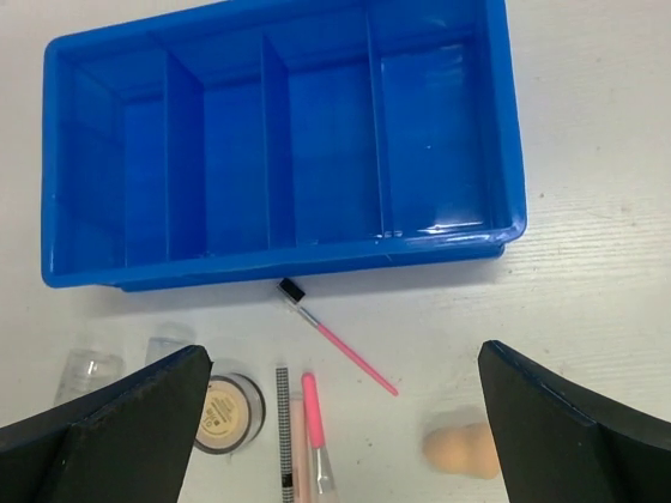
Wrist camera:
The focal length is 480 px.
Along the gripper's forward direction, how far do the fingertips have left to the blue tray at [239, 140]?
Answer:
11.4 inches
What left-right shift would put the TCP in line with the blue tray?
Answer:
3.9 inches left
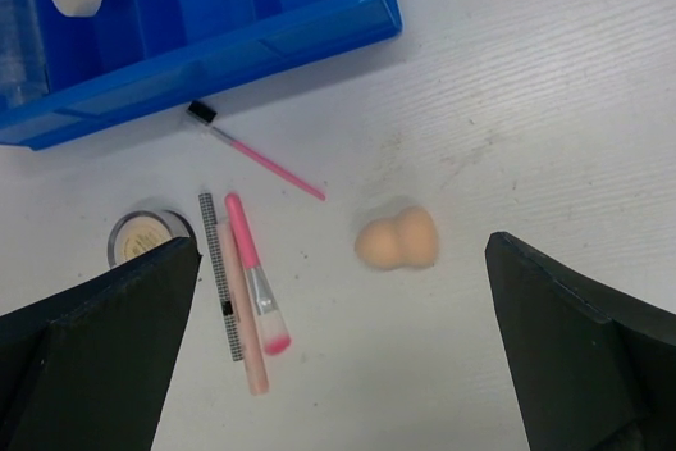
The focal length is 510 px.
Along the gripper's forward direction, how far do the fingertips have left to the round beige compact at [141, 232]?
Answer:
5.2 inches
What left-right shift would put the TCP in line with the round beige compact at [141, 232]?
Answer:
6.2 inches left
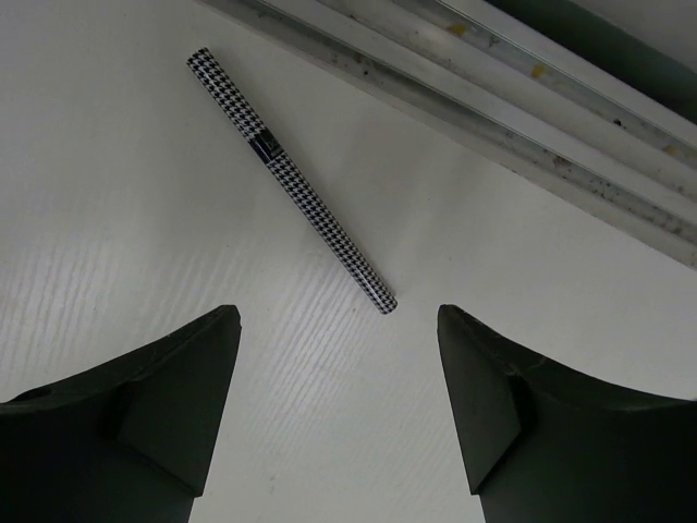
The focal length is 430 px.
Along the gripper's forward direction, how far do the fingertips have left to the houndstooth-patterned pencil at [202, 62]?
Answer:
2.9 inches
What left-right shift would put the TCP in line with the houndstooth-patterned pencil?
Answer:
1.9 inches left
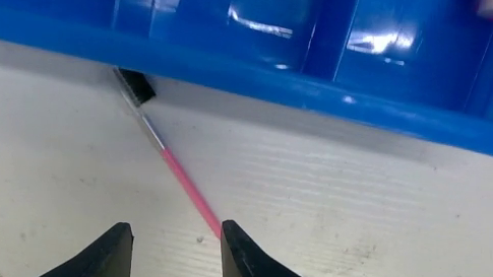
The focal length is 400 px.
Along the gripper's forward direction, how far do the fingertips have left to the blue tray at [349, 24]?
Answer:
2.2 inches
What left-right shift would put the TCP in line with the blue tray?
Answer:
2.5 inches right
